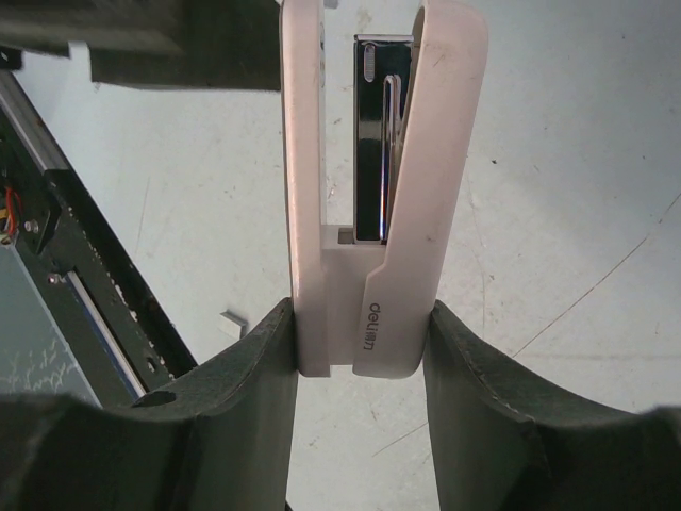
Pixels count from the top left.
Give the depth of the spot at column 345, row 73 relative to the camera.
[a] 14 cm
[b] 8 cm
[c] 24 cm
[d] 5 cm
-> c
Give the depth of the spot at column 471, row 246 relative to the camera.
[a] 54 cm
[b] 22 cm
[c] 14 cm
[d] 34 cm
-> b
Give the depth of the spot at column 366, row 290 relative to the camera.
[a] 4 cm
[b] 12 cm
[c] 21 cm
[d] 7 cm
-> b
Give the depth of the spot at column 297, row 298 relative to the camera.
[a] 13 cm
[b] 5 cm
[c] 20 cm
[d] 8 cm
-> a
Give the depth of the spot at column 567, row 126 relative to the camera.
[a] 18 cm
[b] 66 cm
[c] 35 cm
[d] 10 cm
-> a
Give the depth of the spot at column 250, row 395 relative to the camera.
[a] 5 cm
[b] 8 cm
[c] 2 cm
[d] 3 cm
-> b
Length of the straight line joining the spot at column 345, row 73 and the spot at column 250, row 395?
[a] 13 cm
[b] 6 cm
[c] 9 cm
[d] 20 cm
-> d
